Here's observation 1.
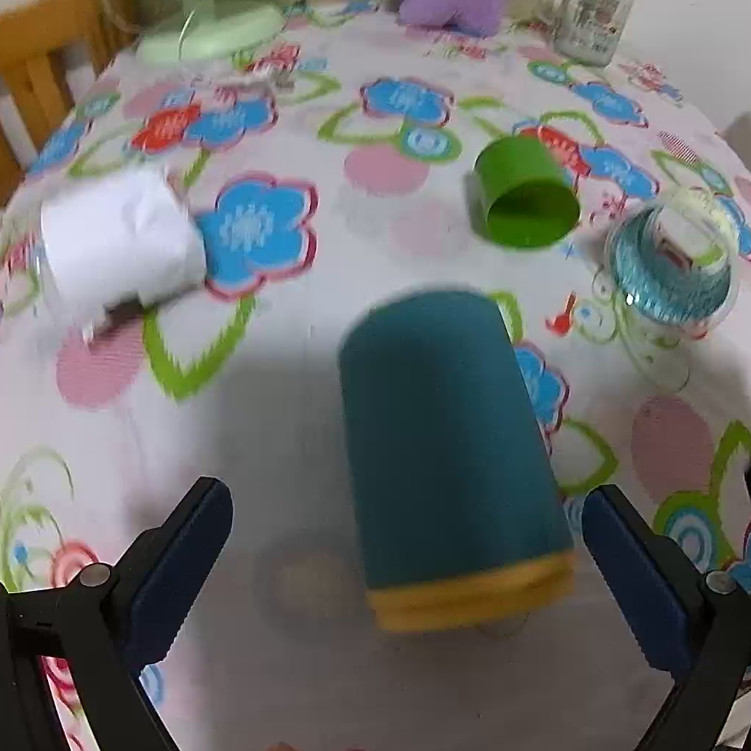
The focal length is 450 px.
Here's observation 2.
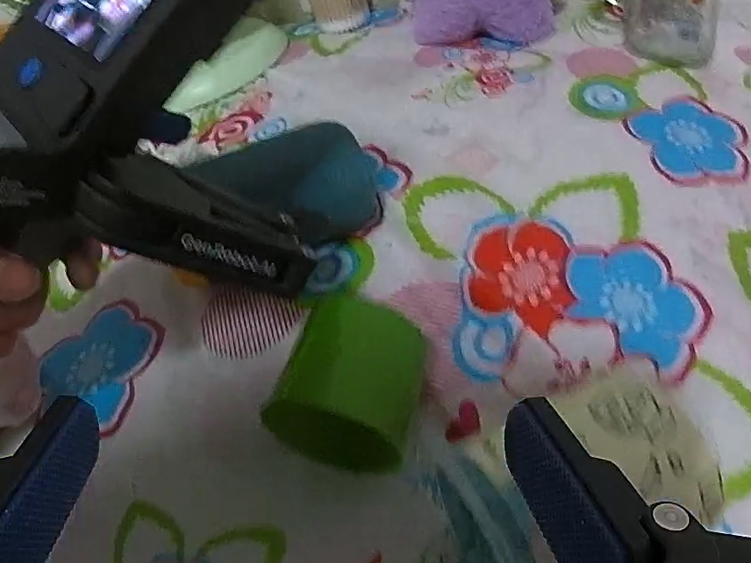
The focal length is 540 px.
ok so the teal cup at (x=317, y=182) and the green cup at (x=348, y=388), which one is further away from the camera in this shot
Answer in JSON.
{"value": "teal cup"}

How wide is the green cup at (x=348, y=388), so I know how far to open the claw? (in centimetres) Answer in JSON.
{"value_cm": 4.8}

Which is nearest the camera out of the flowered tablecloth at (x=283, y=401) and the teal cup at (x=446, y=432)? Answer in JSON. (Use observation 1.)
{"value": "teal cup"}

